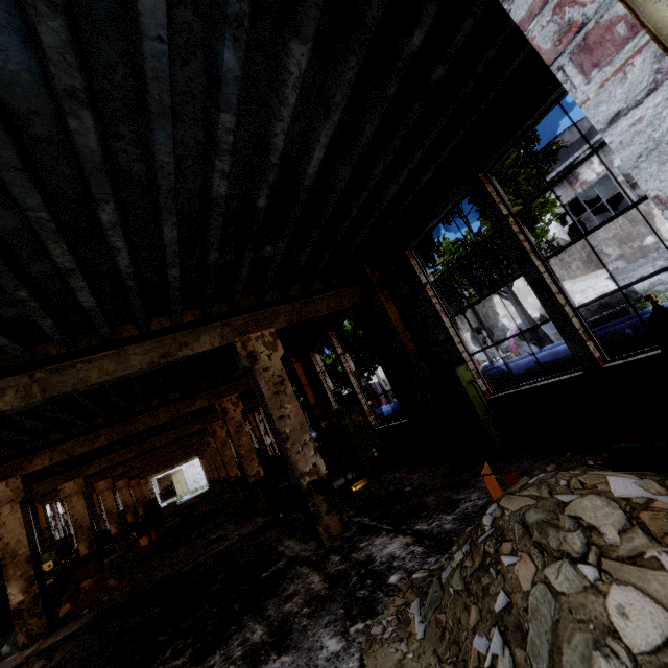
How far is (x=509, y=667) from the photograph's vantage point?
2.07 meters

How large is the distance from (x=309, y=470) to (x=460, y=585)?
357 centimetres

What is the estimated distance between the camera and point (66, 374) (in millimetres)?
5160

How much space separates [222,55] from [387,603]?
500cm

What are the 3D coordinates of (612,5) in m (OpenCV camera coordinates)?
(0.91, -1.07, 1.09)

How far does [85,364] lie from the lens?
17.3 ft

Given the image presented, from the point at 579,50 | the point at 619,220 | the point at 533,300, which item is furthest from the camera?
the point at 533,300

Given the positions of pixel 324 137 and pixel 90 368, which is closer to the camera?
pixel 324 137

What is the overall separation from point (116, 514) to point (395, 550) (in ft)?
67.5

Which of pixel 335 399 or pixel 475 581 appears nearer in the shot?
pixel 475 581

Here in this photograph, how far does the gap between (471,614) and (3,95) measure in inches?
190

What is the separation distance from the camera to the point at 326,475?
19.7 ft

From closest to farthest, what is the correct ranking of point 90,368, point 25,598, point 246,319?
point 90,368 → point 246,319 → point 25,598

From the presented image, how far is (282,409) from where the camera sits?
6141 millimetres

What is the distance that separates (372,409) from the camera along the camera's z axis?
9891 millimetres

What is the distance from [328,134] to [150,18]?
1.78m

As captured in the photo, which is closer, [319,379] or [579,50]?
[579,50]

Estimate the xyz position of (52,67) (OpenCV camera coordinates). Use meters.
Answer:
(-1.70, -1.61, 2.02)

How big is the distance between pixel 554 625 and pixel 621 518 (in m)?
0.84

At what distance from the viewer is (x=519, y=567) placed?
237 cm

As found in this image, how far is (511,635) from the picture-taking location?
216 cm

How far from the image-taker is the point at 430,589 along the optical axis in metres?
3.03

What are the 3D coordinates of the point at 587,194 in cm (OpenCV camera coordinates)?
(1807, -995, 2384)
